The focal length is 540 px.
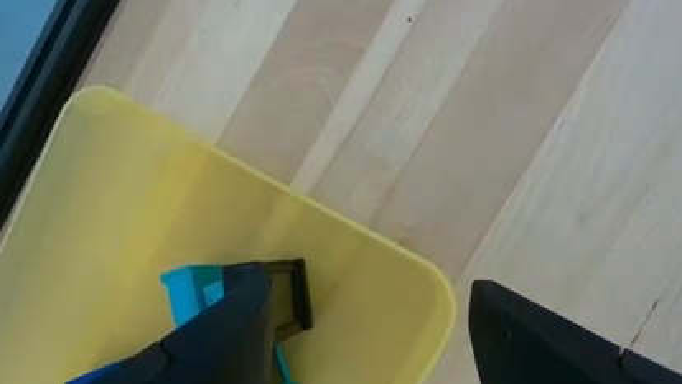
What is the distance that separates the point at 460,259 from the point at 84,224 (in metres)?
0.197

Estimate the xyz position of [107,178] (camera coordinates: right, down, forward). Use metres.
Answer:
(-0.125, -0.007, 0.280)

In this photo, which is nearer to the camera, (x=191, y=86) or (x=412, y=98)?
(x=412, y=98)

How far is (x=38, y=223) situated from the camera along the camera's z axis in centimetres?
24.3

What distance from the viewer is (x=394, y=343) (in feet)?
0.823

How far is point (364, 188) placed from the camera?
26.1 centimetres

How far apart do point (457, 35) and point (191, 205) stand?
0.160m

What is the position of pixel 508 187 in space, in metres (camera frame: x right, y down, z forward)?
(0.076, -0.002, 0.245)

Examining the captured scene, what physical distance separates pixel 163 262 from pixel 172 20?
13.4 cm

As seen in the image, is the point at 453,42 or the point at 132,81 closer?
the point at 453,42

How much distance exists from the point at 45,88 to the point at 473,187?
0.784ft

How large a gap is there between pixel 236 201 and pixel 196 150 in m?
0.037

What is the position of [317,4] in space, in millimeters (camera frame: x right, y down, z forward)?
(-13, -96, 276)

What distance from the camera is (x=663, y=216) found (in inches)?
9.01

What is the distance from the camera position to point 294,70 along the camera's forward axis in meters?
0.276

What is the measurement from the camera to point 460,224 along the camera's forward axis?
0.249m

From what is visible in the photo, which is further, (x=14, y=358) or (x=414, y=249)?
(x=14, y=358)

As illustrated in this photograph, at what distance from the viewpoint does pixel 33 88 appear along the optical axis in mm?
294

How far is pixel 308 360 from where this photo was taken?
0.854ft

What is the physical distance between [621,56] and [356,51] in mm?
120

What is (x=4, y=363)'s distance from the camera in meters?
0.267
